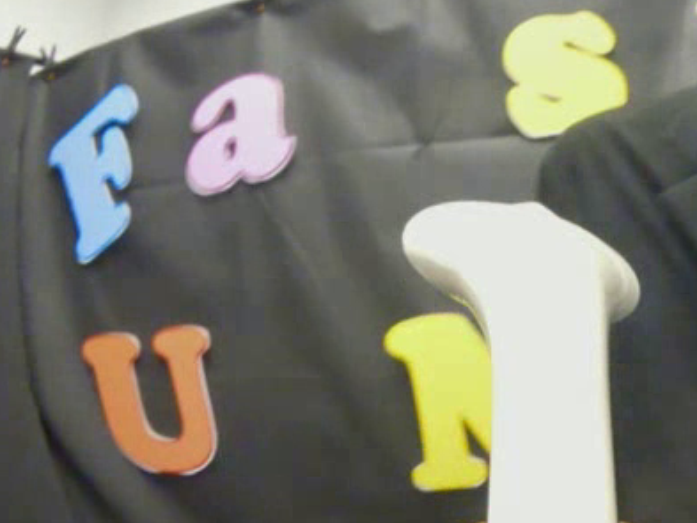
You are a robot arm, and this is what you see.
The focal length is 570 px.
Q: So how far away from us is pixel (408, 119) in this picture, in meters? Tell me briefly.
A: The distance between the lens and pixel (408, 119) is 0.850 m.
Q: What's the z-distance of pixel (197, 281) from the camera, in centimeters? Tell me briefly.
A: The z-distance from the camera to pixel (197, 281) is 92.2 cm.
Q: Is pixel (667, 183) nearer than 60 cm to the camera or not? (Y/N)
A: Y
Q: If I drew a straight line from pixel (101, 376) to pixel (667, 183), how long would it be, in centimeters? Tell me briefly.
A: The straight-line distance between pixel (101, 376) and pixel (667, 183) is 98.1 cm.
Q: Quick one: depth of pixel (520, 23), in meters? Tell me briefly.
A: The z-distance from the camera to pixel (520, 23) is 0.824 m.
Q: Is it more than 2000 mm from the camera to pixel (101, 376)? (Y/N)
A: N
